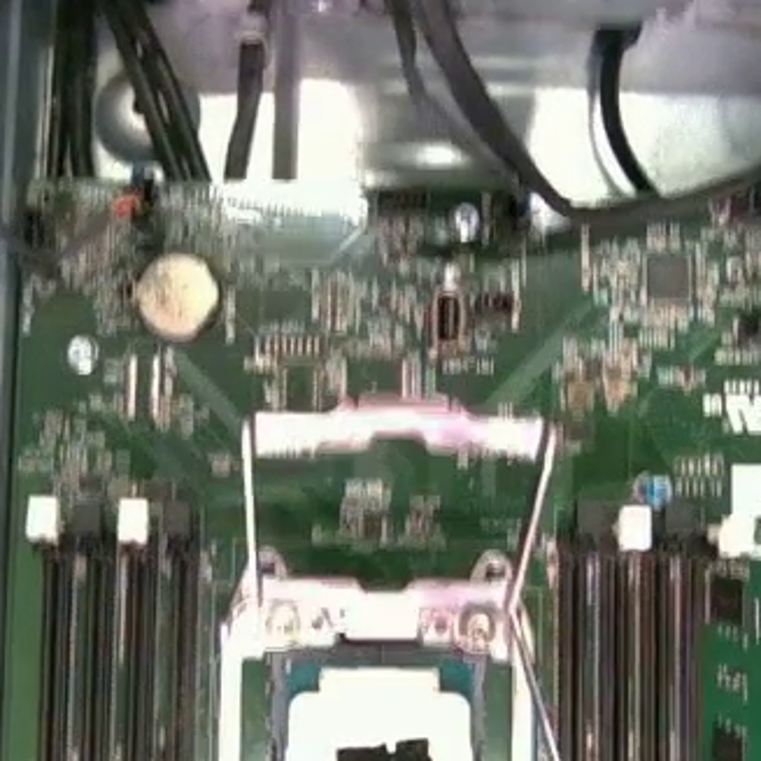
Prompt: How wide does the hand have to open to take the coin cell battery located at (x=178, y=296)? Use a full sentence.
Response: The width of the coin cell battery located at (x=178, y=296) is 0.8 in.

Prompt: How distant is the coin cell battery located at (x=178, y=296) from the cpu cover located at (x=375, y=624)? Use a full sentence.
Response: Between the cpu cover located at (x=375, y=624) and the coin cell battery located at (x=178, y=296), the distance is 3.6 in.

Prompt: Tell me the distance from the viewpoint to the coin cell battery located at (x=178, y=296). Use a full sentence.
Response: As far as I can tell, the coin cell battery located at (x=178, y=296) is 8.8 in from the camera.

